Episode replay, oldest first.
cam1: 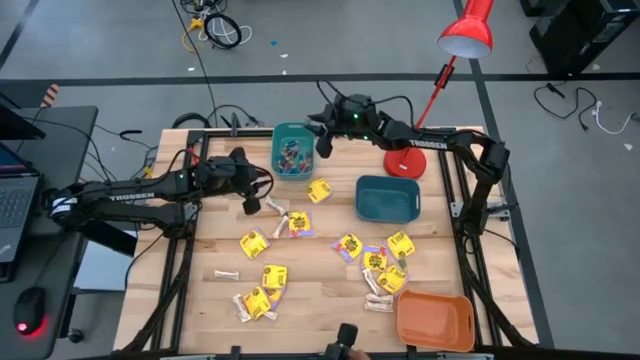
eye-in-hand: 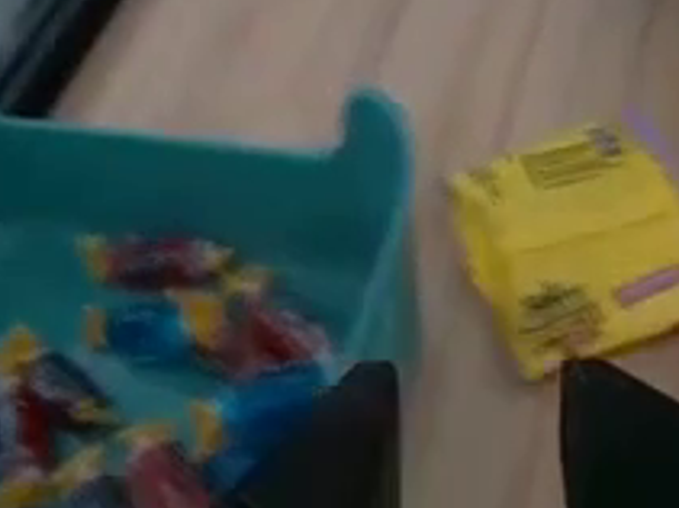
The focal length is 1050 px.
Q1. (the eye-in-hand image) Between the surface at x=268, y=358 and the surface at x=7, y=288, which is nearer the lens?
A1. surface at x=268, y=358

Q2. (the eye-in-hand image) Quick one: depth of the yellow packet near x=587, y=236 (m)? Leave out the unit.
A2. 0.308

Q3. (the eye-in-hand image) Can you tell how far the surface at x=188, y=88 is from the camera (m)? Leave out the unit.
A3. 0.411

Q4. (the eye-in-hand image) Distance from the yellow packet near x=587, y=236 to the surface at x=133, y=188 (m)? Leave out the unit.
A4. 0.144

